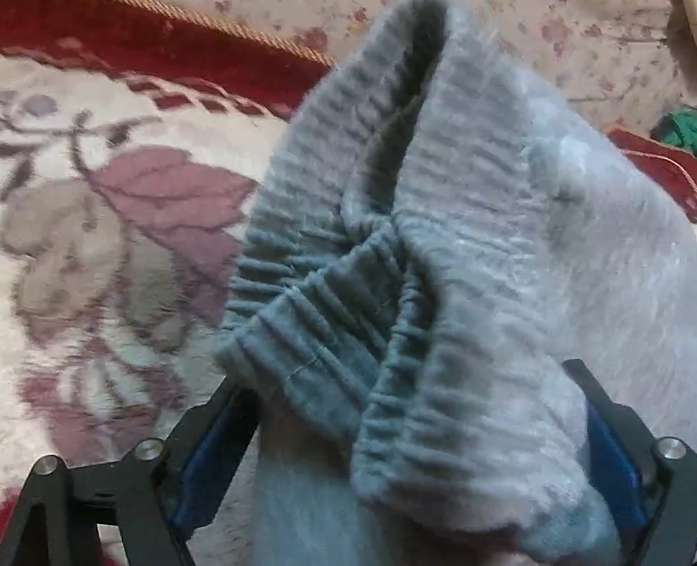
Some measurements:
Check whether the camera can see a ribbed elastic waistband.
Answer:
yes
